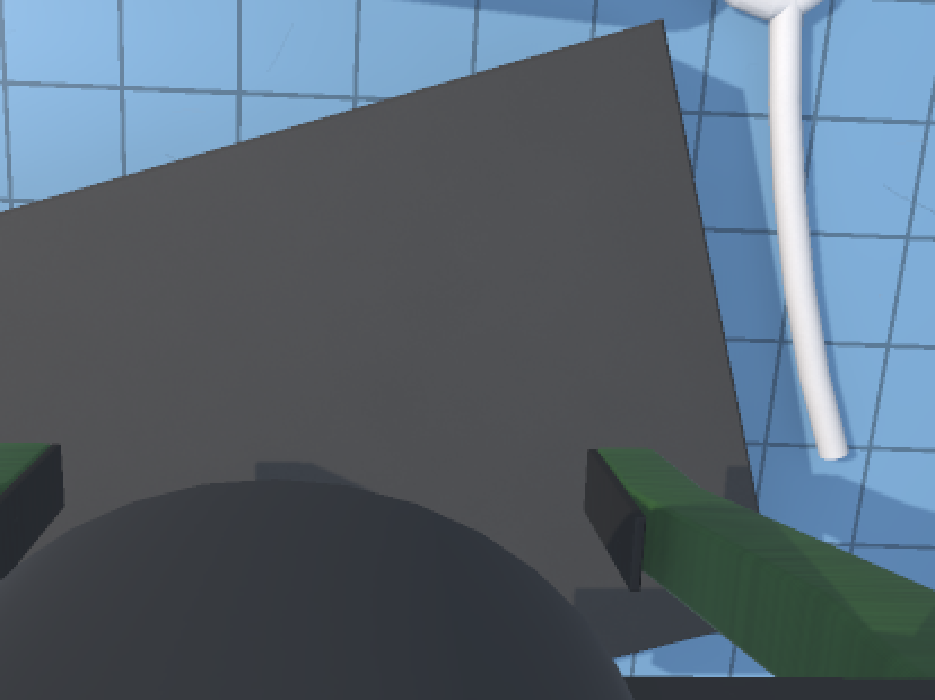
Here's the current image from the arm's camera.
- Work out whether, in its camera frame, the gripper shifts up or down to point straight at the box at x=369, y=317.
Options: down | up
- up
- Using the camera on the wrist, should the hand be nudged up or down to point right at the surface at x=552, y=552?
Options: down | up
- down
- Is the gripper going to be short of the box even after moving 8 centimetres in the direction it points?
Options: No | Yes
- No
- Tell me the up/down offset of the surface at x=775, y=7 relative to the end effector's line of sight in the wrist image.
Options: up 8.4 centimetres | down 8.4 centimetres
- up 8.4 centimetres
- Suppose you drive the end effector forward by 10 centimetres. Would you still come up short of the surface at x=351, y=127?
Options: No | Yes
- No
- Estimate the camera's range to the surface at x=775, y=7.
Options: 20.2 centimetres | 30.4 centimetres
- 20.2 centimetres
- What's the distance to the surface at x=552, y=552 from the camera position?
Options: 9.8 centimetres | 20.5 centimetres | 42.8 centimetres
- 20.5 centimetres
